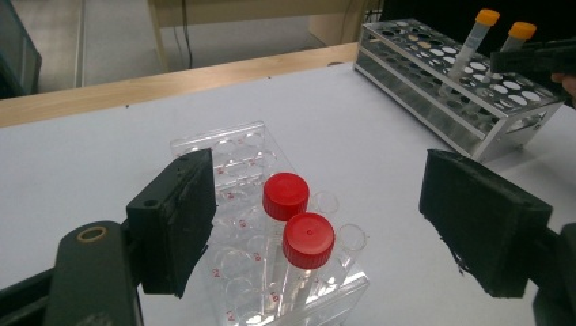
<question>What's the grasp width for the red cap at x=309, y=237?</question>
<answer>0.020 metres</answer>
<question>What is the true 3D distance from the red cap at x=309, y=237 to the orange cap at x=488, y=16?</question>
<answer>0.361 metres</answer>
